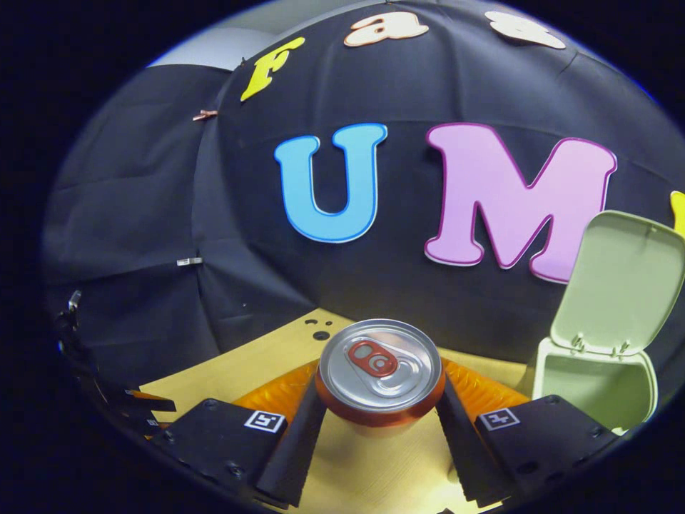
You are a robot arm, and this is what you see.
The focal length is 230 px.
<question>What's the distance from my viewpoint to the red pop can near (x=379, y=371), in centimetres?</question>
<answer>8.1 cm</answer>
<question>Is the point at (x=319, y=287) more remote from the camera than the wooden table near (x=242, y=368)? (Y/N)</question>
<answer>Y</answer>
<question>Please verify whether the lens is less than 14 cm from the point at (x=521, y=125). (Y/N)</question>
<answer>N</answer>
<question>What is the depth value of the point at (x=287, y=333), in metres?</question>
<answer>0.735 m</answer>
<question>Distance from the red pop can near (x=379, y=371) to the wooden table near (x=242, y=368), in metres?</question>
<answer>0.621 m</answer>
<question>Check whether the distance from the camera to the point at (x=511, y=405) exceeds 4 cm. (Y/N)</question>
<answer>Y</answer>
